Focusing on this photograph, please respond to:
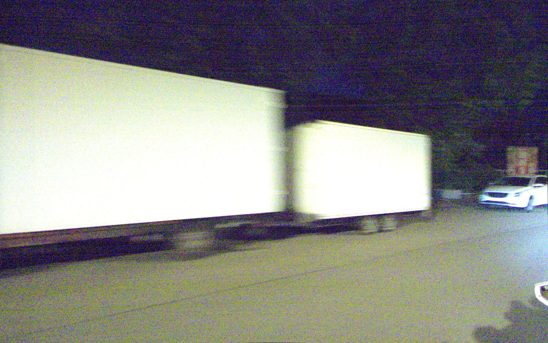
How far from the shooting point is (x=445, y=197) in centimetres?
1569

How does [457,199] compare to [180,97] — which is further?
[457,199]

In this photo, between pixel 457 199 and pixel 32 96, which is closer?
pixel 32 96

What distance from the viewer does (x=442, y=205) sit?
1292 cm

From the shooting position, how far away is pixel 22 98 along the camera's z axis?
3.82 meters

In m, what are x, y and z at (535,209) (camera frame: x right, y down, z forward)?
(11.48, 1.52, 12.46)

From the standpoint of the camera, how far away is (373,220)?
760 centimetres

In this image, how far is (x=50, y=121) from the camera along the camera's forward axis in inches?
156

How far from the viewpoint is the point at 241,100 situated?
17.9 ft

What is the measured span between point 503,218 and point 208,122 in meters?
11.0

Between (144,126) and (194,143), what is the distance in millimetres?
829

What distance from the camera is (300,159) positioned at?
6.90 meters

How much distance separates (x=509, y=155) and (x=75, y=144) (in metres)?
26.1

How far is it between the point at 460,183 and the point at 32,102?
21459 mm

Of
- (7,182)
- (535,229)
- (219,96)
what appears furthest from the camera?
(535,229)

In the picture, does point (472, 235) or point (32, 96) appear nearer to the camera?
point (32, 96)

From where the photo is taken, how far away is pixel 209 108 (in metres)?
5.12

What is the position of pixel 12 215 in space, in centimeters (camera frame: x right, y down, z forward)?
(-351, 54, 375)

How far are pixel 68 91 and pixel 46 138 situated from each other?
27.8 inches

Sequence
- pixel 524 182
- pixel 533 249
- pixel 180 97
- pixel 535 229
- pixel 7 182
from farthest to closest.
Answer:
pixel 524 182 → pixel 535 229 → pixel 533 249 → pixel 180 97 → pixel 7 182

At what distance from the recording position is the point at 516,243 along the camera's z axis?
20.8 feet

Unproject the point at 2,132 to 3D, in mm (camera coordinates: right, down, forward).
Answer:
(-3627, -522, 3723)

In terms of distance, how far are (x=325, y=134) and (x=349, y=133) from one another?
79cm
